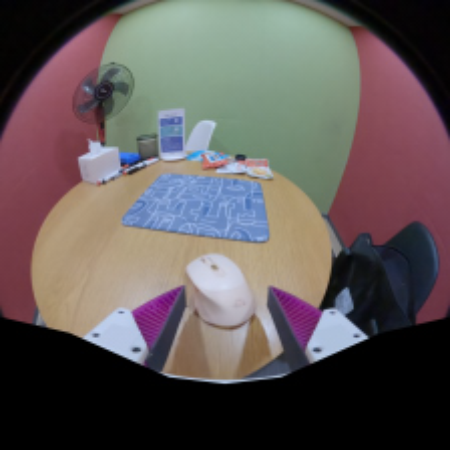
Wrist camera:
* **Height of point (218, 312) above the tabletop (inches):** 0.9
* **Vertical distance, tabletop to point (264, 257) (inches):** 0.0
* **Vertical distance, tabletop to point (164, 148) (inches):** 1.9
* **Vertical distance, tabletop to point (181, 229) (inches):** 0.0
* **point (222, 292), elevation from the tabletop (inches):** 1.5
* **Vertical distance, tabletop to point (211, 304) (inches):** 1.1
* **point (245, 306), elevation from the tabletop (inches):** 1.0
